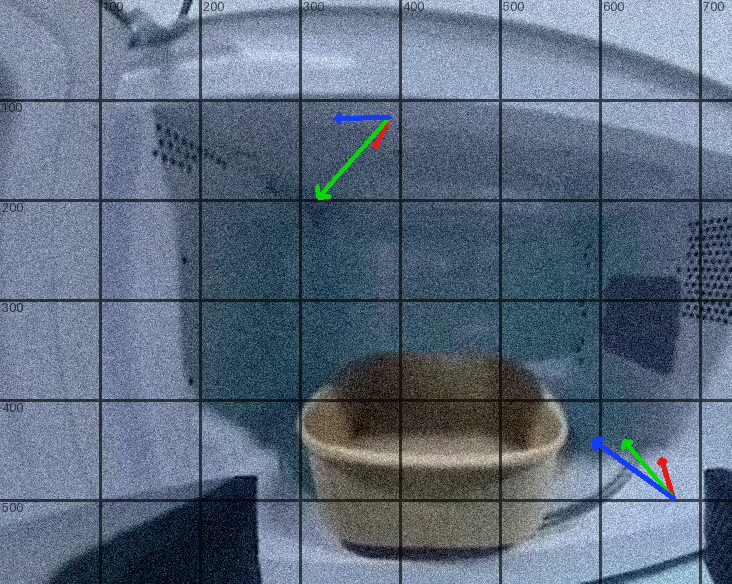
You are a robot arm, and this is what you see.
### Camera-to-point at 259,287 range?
11.4 inches

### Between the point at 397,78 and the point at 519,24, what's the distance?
1.9 inches

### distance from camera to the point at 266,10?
4.6 inches

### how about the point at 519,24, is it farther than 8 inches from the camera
no

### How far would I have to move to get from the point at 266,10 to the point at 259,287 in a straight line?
8.0 inches

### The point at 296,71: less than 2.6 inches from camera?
no

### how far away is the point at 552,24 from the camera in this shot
4.0 inches

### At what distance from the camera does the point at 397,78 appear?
4.5 inches

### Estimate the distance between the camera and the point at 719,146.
3.7 inches

